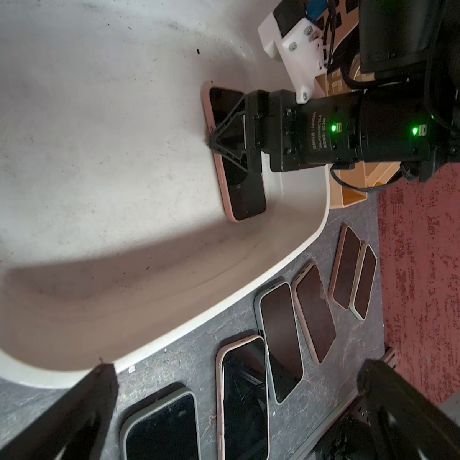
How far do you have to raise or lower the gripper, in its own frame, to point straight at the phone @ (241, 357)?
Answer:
184 mm down.
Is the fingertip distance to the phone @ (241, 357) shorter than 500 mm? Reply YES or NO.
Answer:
YES.
